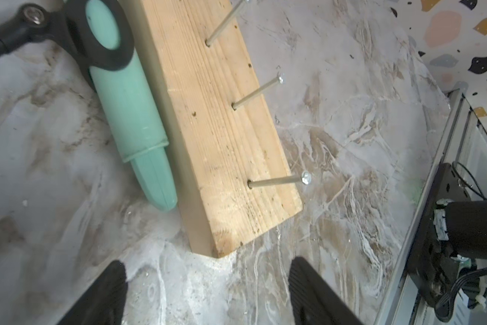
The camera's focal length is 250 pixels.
Should the jaws be shifted right to match up with the wooden block at (225, 149)?
Answer: yes
Along the gripper's axis, how far is the nail at (217, 32) ahead of the jaws in cm? Just the number.
Answer: 13.0
You're looking through the wrist camera. How would you move to aim straight at the nail at (217, 32) in cm?
Answer: 0.8 right and 6.4 up
i need the depth for the wooden block at (225, 149)
Answer in cm. Just the number.
Answer: 17.1
